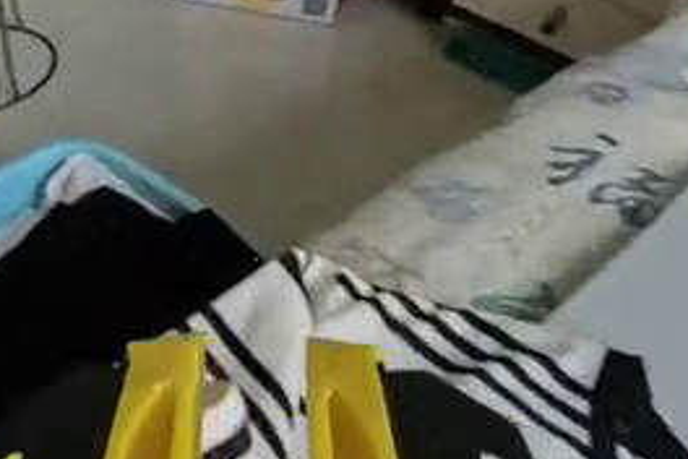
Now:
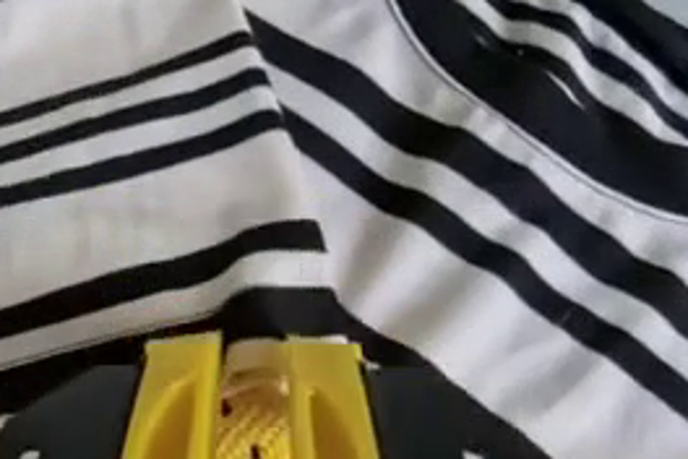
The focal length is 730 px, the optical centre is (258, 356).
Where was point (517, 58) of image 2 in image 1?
out of view
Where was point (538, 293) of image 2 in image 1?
out of view
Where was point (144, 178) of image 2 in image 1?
out of view
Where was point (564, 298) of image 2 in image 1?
out of view
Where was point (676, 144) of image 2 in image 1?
out of view
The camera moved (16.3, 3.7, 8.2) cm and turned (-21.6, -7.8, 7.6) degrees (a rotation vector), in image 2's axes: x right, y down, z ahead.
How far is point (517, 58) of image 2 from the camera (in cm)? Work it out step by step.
In image 1: out of view, so can't triangulate
Depth ≈ 19.8 cm
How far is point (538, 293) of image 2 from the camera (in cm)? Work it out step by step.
In image 1: out of view, so can't triangulate
Depth ≈ 18.0 cm
